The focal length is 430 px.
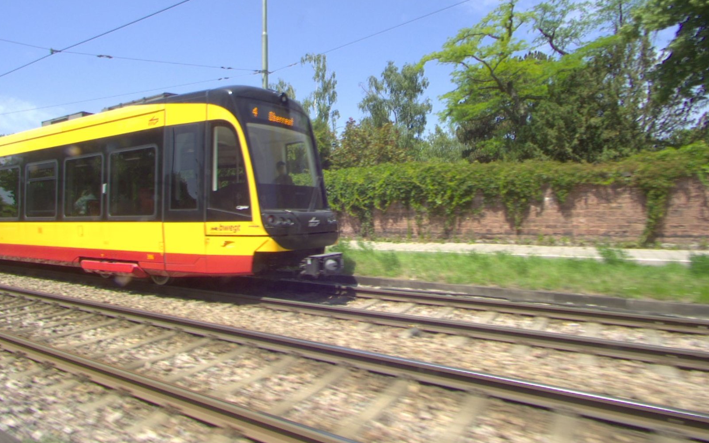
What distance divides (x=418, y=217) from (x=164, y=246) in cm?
973

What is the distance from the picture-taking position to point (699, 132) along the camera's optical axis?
20.3 metres

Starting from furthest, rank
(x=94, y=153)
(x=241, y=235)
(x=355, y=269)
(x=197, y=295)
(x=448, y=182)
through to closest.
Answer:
(x=448, y=182)
(x=94, y=153)
(x=197, y=295)
(x=355, y=269)
(x=241, y=235)

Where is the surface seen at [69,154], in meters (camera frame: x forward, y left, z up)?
(8.92, 6.03, 1.36)

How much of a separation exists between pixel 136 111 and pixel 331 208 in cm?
400

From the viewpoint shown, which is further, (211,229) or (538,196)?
(538,196)

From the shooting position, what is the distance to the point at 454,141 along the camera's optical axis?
6213 centimetres

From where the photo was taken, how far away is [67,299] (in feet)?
23.5

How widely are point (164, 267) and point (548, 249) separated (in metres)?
10.4

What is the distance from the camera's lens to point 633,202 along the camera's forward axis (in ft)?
41.2

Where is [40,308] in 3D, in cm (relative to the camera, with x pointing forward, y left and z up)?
(695, 515, -138)

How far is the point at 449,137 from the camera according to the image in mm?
67426

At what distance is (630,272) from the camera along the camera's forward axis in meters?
7.69

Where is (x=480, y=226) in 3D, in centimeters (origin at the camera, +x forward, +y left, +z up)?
(1452, -416, -15)

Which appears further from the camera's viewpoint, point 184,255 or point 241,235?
point 184,255

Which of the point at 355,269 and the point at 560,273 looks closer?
the point at 355,269

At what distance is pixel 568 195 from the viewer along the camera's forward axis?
43.2 ft

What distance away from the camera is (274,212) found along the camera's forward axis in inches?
255

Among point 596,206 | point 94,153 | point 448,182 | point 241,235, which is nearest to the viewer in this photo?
point 241,235

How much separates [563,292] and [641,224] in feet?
24.0

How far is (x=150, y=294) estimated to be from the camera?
8.17 m

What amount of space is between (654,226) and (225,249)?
11.6m

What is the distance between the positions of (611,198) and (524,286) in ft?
24.1
